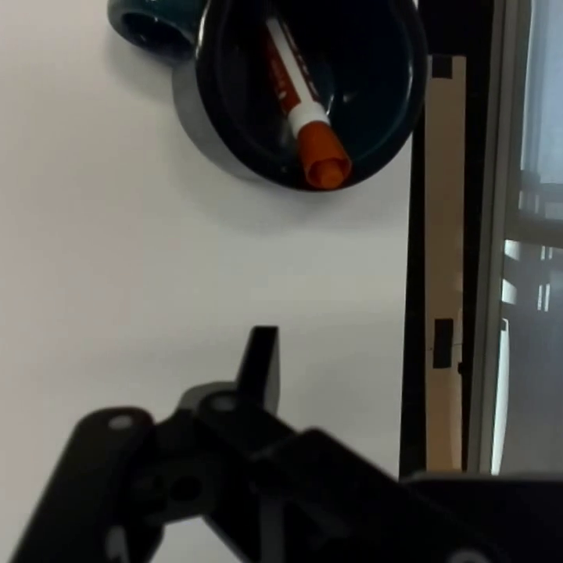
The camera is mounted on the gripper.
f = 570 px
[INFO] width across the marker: 1.6 cm
